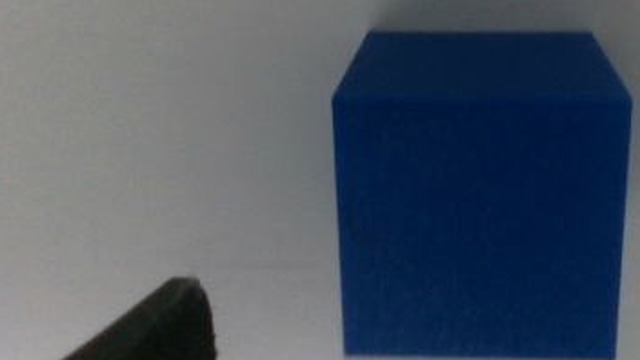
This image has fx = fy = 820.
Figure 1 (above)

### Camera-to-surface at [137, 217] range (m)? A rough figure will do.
Around 0.20 metres.

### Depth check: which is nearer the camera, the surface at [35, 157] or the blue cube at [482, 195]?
The blue cube at [482, 195].

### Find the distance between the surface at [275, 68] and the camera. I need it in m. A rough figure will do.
Around 0.18 metres.

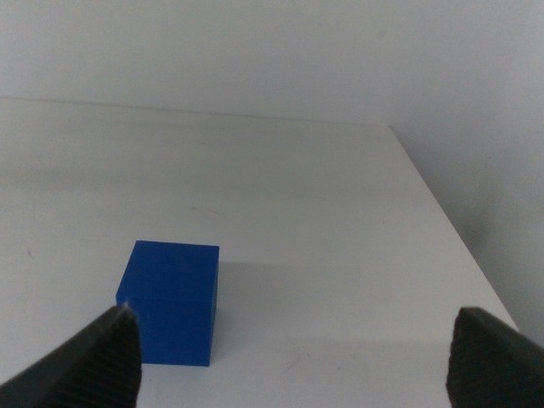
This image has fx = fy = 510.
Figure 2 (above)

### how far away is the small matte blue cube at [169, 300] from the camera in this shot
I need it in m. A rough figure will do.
Around 0.27 metres.

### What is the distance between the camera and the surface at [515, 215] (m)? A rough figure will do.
Around 0.62 metres.

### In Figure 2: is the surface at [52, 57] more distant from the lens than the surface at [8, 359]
Yes.

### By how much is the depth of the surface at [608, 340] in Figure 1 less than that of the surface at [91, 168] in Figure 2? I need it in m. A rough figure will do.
0.35 metres.

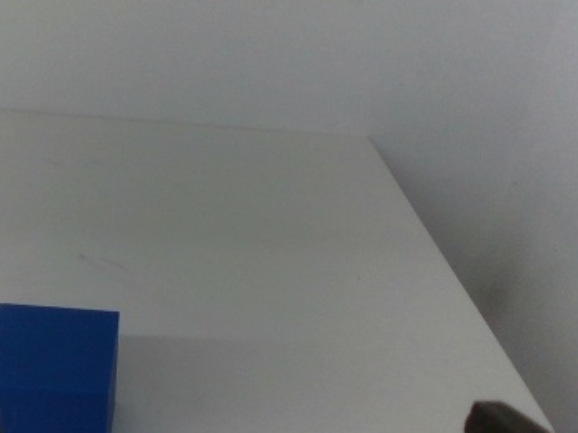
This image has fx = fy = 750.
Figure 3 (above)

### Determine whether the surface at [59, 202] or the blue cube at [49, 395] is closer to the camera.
The blue cube at [49, 395].

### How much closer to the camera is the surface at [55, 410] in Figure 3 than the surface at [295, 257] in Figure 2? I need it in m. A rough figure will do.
0.14 metres.

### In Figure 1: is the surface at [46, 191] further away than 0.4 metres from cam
No.

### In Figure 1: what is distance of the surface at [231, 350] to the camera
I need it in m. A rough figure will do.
Around 0.21 metres.

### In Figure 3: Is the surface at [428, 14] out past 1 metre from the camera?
No.

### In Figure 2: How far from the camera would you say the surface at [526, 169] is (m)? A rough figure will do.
Around 0.60 metres.

